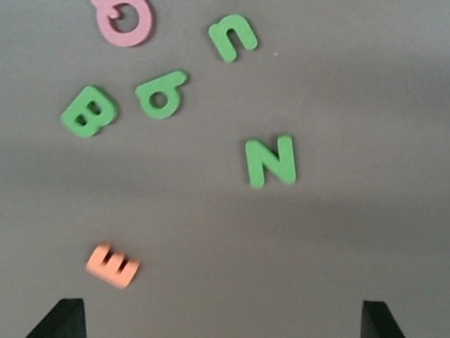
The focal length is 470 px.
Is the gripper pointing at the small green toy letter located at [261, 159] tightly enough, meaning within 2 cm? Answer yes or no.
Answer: no
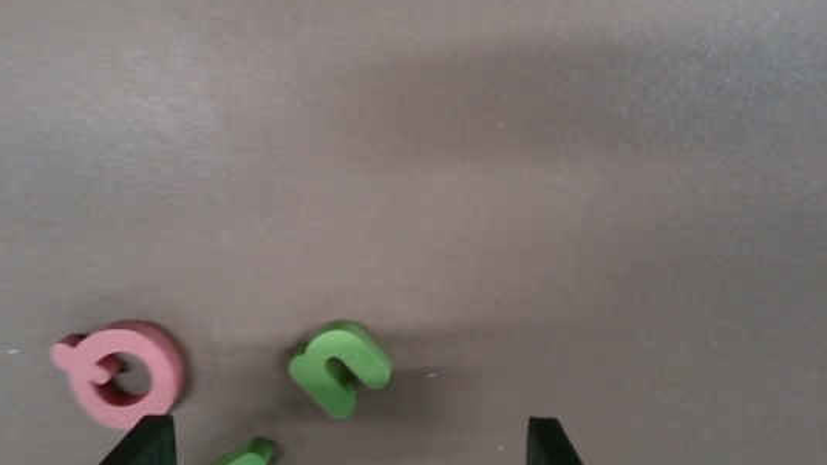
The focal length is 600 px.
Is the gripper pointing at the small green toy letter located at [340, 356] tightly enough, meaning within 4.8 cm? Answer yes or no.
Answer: yes
